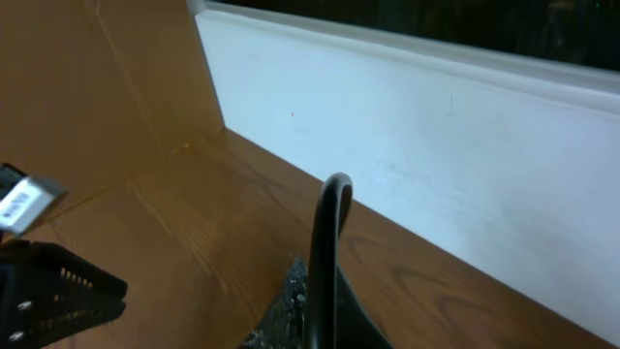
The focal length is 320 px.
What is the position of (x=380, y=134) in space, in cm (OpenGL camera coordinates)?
(13.7, 7.3, -58.9)

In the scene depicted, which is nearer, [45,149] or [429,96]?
[429,96]

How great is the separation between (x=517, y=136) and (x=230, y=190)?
64.2 centimetres

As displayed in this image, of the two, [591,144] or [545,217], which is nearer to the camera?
[591,144]

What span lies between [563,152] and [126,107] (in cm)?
90.3

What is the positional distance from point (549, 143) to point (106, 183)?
96.7 centimetres

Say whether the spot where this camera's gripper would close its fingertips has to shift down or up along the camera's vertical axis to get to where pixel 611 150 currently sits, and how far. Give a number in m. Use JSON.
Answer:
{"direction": "up", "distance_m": 0.060}

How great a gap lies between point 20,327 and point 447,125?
0.524m

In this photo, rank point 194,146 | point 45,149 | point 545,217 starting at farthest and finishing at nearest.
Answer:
1. point 194,146
2. point 45,149
3. point 545,217

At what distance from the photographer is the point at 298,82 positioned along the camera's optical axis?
0.681 m

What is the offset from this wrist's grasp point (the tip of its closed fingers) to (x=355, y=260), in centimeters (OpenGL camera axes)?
(9.7, -14.1, -53.8)

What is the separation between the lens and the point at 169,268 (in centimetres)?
66.0

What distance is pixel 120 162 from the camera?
853mm

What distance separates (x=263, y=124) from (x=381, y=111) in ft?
1.331

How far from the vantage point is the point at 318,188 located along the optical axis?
80.2 centimetres

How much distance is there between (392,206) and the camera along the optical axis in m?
0.667

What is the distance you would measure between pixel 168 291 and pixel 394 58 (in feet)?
1.962

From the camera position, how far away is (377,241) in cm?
66.1

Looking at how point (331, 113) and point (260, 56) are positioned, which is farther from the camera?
point (260, 56)

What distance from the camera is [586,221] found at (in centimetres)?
41.0

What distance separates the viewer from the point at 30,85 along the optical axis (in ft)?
2.156

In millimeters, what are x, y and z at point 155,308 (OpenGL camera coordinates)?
(-288, -257, -592)

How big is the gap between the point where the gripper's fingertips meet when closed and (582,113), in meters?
0.422

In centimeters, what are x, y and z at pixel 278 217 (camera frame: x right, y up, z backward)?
(-6.7, -10.5, -74.0)

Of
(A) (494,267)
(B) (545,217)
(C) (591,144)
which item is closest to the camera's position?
(C) (591,144)

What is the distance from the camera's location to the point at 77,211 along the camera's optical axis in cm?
81.7

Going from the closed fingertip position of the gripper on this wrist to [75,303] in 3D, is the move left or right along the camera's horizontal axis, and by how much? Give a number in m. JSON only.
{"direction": "left", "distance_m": 0.184}
